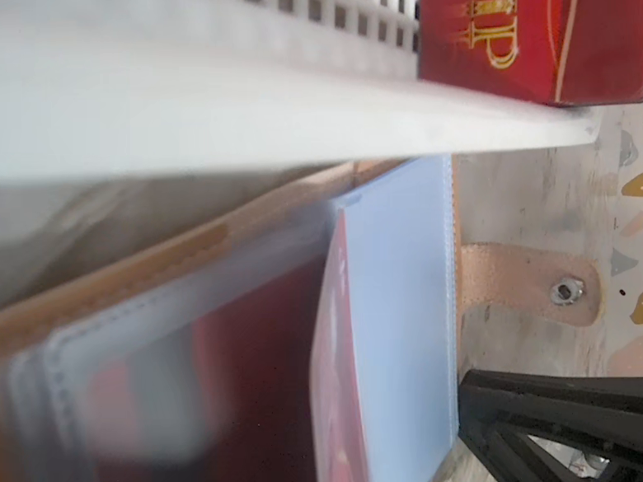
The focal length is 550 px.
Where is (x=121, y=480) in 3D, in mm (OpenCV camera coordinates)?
(-27, 30, 74)

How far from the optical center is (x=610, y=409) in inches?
7.03

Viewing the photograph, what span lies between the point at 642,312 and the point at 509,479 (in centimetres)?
50.3

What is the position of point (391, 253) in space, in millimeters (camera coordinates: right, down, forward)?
(17, 3, 135)

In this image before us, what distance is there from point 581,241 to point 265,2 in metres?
0.36

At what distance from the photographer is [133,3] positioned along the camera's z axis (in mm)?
80

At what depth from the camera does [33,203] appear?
2.79 inches

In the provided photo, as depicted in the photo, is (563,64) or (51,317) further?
(563,64)

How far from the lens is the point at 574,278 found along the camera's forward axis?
165mm

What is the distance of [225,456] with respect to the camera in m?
0.09

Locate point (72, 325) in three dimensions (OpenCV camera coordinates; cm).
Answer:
(-3.0, 1.0, 6.8)

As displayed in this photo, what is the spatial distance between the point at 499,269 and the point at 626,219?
50.7cm

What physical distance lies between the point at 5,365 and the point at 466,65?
125 mm

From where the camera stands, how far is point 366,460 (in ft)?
0.43

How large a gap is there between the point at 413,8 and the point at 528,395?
0.395ft

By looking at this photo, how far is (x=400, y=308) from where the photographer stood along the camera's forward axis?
0.467ft

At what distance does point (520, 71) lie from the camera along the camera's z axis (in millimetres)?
142

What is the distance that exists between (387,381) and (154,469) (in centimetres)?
7.4

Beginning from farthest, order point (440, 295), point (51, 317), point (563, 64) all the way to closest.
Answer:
point (440, 295) > point (563, 64) > point (51, 317)

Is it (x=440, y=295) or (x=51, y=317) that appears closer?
(x=51, y=317)

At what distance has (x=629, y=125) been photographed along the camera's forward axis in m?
0.60

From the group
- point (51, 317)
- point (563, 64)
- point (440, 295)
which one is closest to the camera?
point (51, 317)
